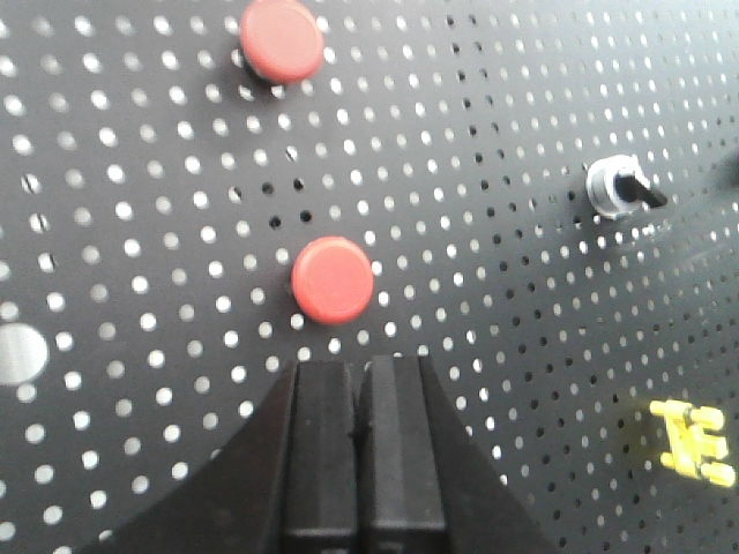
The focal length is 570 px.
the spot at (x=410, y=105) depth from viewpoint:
11.9 in
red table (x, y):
red table not found
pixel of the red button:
(x=283, y=38)
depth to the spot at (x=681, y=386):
14.9 in
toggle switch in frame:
yes
